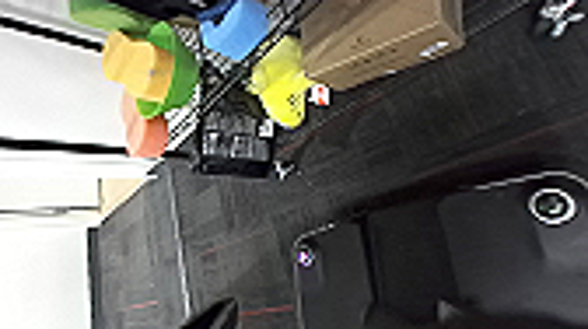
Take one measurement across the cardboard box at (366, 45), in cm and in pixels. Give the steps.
Real span ≈ 35.5 cm
Edge pixels: (302, 45), (463, 45)
Apparent span = 463 − 302 = 161 px
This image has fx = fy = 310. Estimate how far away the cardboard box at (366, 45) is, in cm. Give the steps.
Depth = focal length × real span / apparent span = 310 × 35.5 / 161 = 68.4 cm
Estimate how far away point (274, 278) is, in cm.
131.6
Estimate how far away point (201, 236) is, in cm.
174.7
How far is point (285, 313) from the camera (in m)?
1.251
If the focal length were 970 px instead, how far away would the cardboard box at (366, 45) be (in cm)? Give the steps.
Depth = focal length × real span / apparent span = 970 × 35.5 / 161 = 213.9 cm
